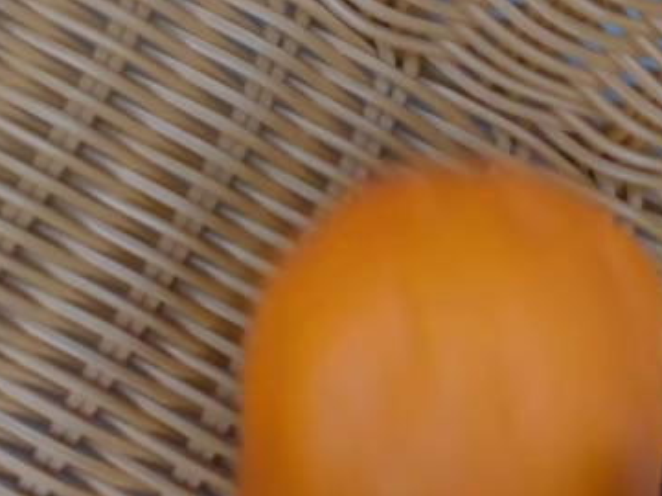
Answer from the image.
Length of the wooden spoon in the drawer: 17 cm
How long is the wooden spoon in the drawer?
17 cm

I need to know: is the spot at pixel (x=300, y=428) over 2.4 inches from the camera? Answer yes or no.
Yes.

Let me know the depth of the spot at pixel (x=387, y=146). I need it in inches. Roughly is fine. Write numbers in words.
Eight inches.

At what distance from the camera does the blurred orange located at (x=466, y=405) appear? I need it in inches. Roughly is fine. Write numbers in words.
Five inches.

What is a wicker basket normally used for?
Holding or carrying things.

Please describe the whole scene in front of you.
A smooth, rounded orange object fills the lower right of my view and looks out of focus. Behind it is a tan woven wicker surface, with strands running diagonally across the picture. Small patches of blue show through the weave near the top right.

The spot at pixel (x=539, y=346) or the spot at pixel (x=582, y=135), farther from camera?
The spot at pixel (x=582, y=135).

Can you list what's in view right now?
I can see a blurry, rounded object and a woven wicker surface.

